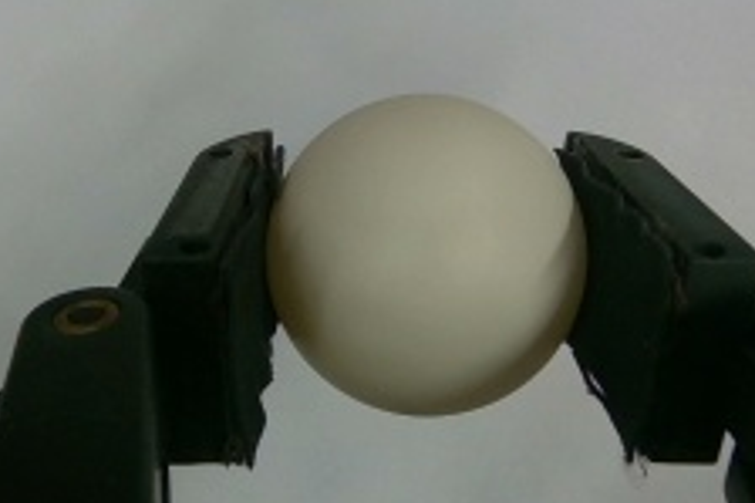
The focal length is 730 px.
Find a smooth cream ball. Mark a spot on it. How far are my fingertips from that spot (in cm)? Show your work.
Where the fingertips would meet: pixel (413, 217), depth ≈ 11.4 cm
Smooth cream ball: pixel (426, 251), depth ≈ 8.5 cm
Forward = object depth - fingertip depth = 8.5 - 11.4 = -2.9 cm
Right of the fingertips ≈ -0.1 cm
Down from the fingertips ≈ 0.2 cm
Straight-line distance = √(forward² + right² + down²) = √((-2.9)² + (-0.1)² + 0.2²) = 2.9 cm
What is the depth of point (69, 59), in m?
0.252
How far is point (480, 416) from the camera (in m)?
0.230
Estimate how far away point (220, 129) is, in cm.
24.7
